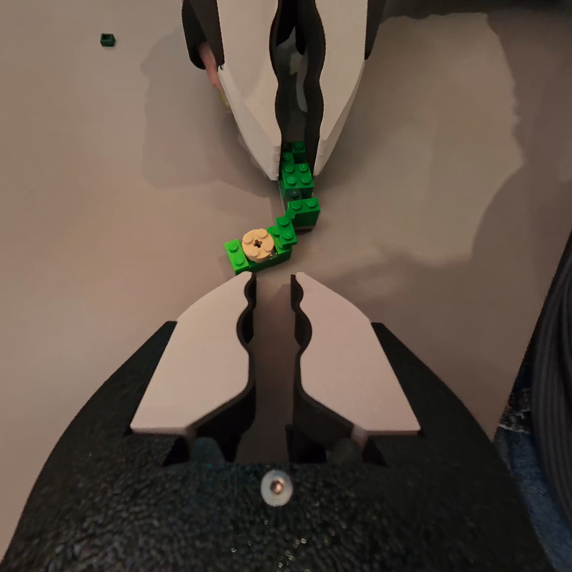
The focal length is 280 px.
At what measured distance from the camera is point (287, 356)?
140 millimetres

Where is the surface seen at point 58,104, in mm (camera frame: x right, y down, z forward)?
(-145, -114, 174)

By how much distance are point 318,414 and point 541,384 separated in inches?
6.82

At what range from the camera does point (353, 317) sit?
9.9 cm

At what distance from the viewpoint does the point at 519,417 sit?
0.18 meters

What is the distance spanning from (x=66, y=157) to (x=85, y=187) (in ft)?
0.08

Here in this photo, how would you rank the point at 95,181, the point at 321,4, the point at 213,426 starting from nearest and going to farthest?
the point at 213,426
the point at 321,4
the point at 95,181

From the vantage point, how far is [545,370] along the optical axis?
0.17 meters

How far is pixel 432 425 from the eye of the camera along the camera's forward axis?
0.211 ft

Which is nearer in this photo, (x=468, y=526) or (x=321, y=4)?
(x=468, y=526)

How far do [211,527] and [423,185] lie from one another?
0.648 feet

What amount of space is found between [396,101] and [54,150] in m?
0.22

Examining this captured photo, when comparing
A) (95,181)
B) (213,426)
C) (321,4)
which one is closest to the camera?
(213,426)

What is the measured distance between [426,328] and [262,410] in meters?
0.10

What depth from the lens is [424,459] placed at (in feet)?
0.19

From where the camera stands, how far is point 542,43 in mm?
233

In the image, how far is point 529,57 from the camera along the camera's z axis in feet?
0.74

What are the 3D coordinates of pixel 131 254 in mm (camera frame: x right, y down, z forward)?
(-85, -17, 148)

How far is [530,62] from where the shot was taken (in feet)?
0.74

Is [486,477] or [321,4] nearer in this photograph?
[486,477]

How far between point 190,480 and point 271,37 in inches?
6.46

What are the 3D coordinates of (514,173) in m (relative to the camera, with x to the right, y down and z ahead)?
(0.148, -0.072, 0.190)

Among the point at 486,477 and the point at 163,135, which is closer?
the point at 486,477
